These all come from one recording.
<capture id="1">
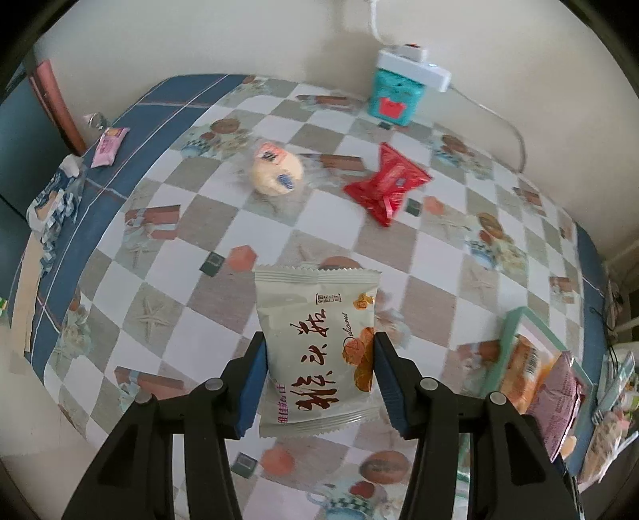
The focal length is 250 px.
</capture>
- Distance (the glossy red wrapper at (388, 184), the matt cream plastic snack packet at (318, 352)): 20.0 cm.
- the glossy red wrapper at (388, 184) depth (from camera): 24.0 cm.
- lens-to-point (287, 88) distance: 36.1 cm.
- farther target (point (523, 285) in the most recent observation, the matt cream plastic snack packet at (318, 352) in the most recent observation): Point (523, 285) in the most recent observation.
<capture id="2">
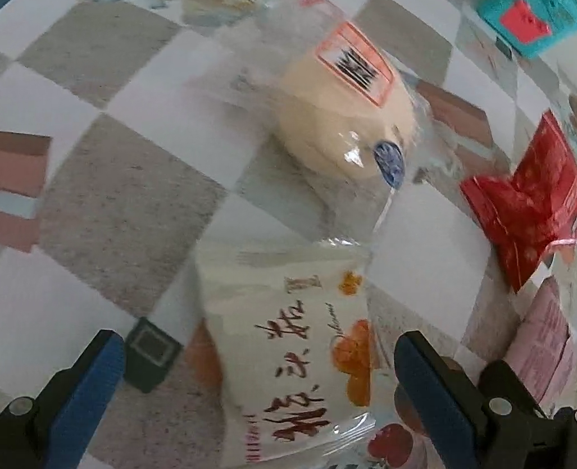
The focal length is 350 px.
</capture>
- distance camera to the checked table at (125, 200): 12.1 cm.
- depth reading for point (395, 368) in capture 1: 8.4 cm.
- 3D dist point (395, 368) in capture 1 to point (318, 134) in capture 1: 33.3 cm.
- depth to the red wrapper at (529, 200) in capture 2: 14.5 cm.
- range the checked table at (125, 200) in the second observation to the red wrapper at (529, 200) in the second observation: 18.8 cm.
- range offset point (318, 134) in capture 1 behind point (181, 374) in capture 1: 12.2 cm.
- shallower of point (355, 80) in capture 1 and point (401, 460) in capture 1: Point (401, 460) in capture 1.
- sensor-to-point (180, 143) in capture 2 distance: 13.1 cm.
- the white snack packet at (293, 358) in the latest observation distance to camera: 11.1 cm.
